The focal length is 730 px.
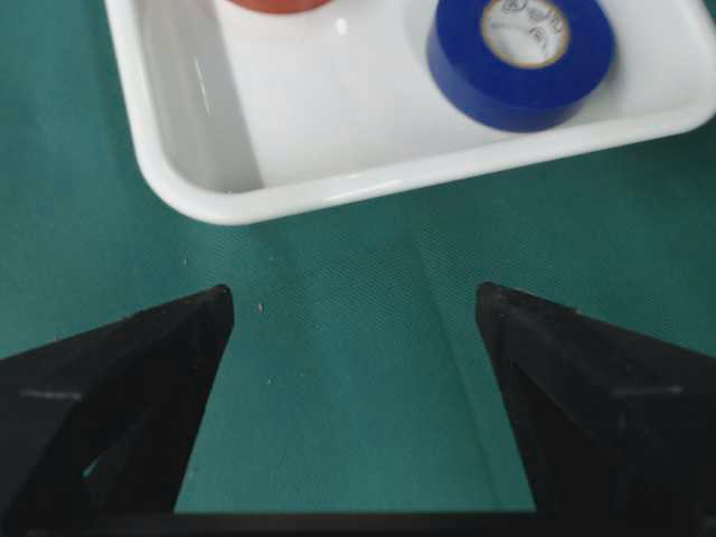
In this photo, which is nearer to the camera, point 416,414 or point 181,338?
point 181,338

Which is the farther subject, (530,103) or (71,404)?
(530,103)

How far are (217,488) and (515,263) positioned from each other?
140mm

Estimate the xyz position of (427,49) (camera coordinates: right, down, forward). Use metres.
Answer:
(0.032, -0.097, 0.308)

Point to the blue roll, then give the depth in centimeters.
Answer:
[521, 49], 31.1 centimeters

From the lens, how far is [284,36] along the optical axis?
1.012 ft

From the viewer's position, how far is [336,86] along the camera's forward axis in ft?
0.99

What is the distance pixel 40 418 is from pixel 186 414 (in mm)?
47

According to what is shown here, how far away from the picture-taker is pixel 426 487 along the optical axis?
255mm

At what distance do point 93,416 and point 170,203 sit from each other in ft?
0.51

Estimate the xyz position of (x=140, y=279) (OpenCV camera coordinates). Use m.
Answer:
(-0.079, 0.000, 0.270)

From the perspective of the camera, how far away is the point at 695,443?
0.08 m

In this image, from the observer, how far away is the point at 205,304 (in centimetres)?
13.5

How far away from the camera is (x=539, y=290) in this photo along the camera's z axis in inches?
11.19

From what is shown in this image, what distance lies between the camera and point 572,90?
0.951 ft

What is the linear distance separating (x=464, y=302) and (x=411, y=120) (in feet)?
0.26

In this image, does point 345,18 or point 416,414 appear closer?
point 416,414

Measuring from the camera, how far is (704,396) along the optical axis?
0.285ft
